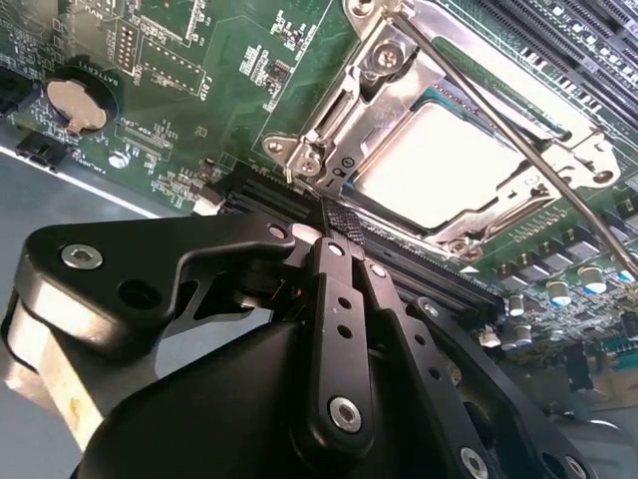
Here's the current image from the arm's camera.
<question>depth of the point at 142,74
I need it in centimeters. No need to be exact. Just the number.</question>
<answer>13</answer>
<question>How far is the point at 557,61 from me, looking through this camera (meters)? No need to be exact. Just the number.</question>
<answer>0.10</answer>
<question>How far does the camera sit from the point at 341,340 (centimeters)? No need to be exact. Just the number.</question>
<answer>8</answer>
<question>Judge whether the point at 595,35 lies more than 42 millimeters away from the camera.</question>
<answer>yes</answer>
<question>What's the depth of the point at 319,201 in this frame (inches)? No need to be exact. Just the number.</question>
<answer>6</answer>
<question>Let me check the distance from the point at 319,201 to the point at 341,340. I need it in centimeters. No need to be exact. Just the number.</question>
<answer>8</answer>
